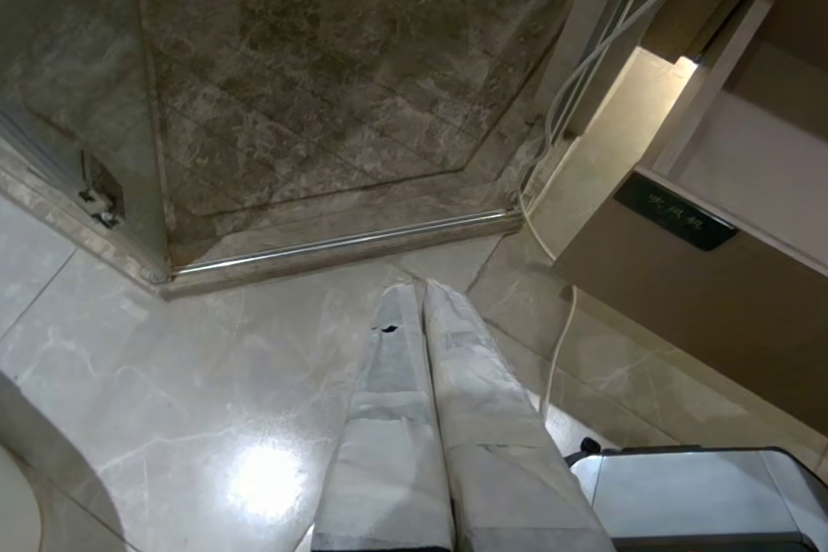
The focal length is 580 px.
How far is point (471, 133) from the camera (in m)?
1.005
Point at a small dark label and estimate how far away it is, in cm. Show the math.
Position in the image: (654, 202)
Edge pixels: (623, 184), (723, 241)
Apparent span = sqrt((723 - 623)^2 + (241 - 184)^2) = 115 px
Actual span ≈ 9.9 cm
Distance = focal length * actual span / apparent span = 580 * 9.9 / 115 = 49.9 cm
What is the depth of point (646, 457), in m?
0.644
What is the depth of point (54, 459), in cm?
89.4
